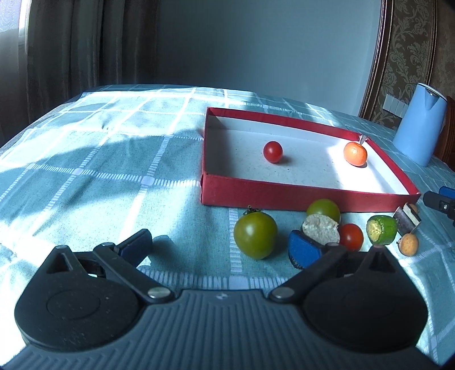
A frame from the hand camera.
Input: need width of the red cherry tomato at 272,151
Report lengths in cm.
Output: About 2.7 centimetres, judging by the image.
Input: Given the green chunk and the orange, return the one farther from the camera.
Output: The farther one is the orange.
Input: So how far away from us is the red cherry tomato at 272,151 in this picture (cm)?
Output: Maybe 26.0 centimetres.
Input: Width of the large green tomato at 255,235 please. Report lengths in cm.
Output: Close to 3.3 centimetres.
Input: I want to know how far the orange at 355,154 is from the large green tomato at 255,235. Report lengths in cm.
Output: Roughly 26.2 centimetres.
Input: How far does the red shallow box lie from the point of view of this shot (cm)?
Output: The camera is 18.9 centimetres from the red shallow box.
